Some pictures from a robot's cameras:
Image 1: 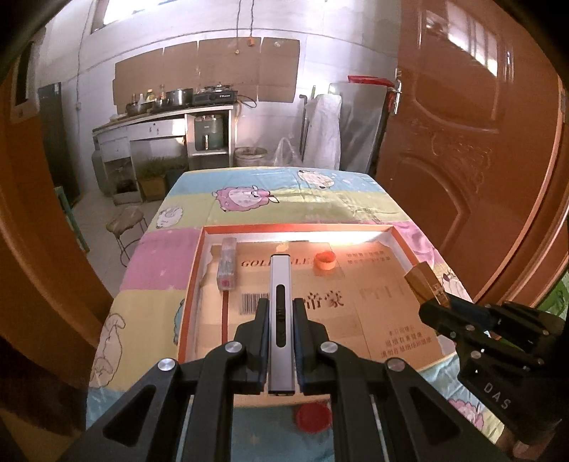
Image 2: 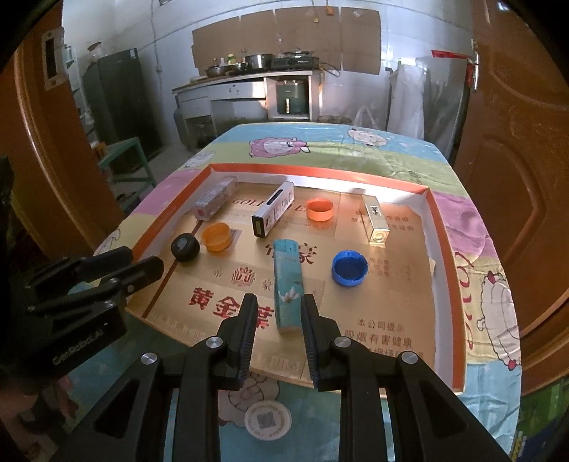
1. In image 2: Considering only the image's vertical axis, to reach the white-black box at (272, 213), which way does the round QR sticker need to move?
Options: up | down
up
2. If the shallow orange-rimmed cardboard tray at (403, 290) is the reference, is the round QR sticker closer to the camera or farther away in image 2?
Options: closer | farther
closer
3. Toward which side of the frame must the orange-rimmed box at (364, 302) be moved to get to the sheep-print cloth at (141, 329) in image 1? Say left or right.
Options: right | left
left
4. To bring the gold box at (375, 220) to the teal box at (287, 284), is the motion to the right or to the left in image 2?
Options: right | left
left
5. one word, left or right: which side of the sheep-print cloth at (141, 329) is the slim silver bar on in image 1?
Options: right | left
right
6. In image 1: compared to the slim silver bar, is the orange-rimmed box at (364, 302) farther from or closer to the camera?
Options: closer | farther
farther
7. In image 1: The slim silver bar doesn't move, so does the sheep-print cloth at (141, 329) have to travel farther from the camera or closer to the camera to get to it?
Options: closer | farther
closer
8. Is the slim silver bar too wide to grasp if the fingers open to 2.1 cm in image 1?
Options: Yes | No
No
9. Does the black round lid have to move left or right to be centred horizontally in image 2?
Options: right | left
right
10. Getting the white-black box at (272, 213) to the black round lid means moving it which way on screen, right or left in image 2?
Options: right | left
left
